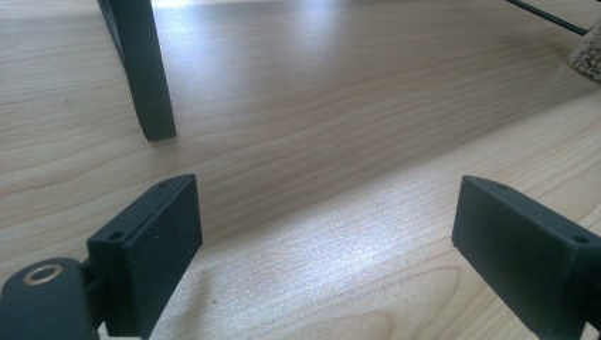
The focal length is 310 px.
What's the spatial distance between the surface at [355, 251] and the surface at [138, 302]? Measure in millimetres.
Approximately 88 mm.
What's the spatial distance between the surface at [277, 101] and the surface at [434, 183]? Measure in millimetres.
Approximately 102 mm.
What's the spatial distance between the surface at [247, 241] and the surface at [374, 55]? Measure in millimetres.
Approximately 188 mm.
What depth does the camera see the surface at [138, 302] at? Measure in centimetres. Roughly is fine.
Approximately 6 cm.
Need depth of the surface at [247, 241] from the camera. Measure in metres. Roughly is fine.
Approximately 0.12 m.
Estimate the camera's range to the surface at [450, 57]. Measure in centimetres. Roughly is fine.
Approximately 26 cm.
